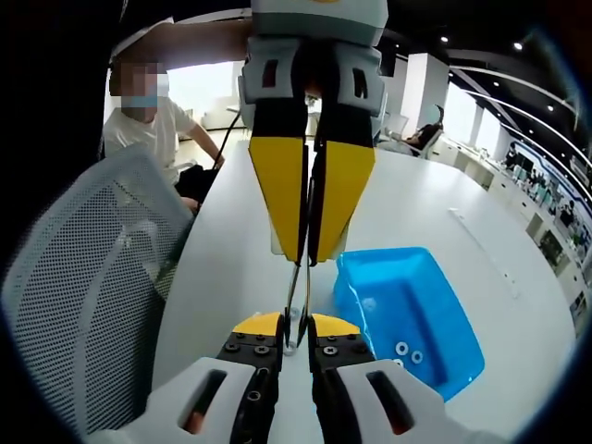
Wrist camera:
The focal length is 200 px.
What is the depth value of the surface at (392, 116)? 2.859m
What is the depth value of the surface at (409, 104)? 3.036m
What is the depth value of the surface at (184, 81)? 2.804m
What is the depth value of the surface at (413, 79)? 2.680m
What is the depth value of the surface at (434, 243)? 0.292m
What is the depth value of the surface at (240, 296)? 0.196m
